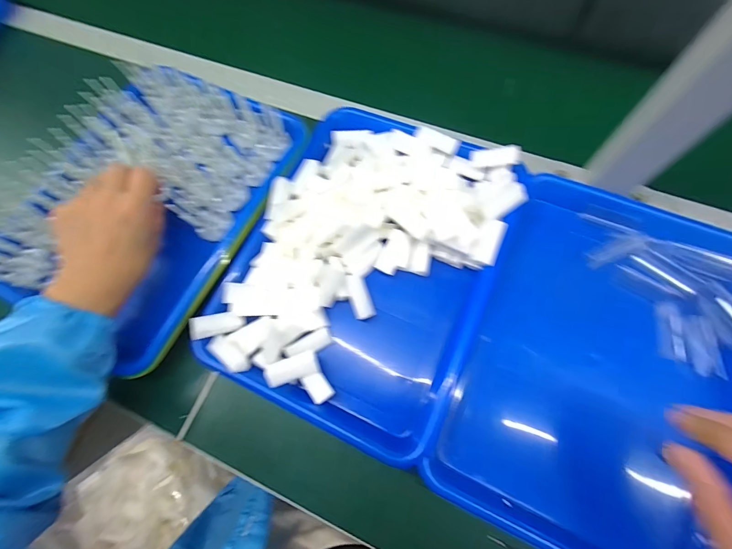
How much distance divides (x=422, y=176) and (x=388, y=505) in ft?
1.090

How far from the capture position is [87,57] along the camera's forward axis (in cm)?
61.8

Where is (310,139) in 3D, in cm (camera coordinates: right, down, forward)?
(-6.6, -16.1, 40.2)

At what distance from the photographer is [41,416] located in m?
0.253

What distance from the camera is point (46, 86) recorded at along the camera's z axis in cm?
59.4

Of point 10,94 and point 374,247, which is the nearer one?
point 374,247

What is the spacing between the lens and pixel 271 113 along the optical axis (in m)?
0.384

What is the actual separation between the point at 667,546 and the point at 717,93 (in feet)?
1.185

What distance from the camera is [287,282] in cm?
34.4

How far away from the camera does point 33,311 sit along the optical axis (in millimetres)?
267

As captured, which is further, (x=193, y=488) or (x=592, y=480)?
(x=193, y=488)

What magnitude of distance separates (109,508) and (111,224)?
615 mm

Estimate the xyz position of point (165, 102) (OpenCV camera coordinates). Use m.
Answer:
(-0.236, -0.202, 0.399)

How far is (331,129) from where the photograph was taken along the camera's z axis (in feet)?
1.341

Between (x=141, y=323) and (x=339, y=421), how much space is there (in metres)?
0.244

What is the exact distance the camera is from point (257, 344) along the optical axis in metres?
0.333

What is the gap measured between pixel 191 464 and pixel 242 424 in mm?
427

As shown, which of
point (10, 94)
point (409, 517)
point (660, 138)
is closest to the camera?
point (660, 138)

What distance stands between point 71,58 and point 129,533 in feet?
2.776

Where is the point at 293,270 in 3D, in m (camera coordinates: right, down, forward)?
(-0.073, -0.004, 0.342)

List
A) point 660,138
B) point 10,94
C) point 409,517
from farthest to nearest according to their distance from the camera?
point 10,94, point 409,517, point 660,138

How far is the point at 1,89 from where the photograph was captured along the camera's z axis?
550mm

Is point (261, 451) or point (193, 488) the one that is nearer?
point (261, 451)
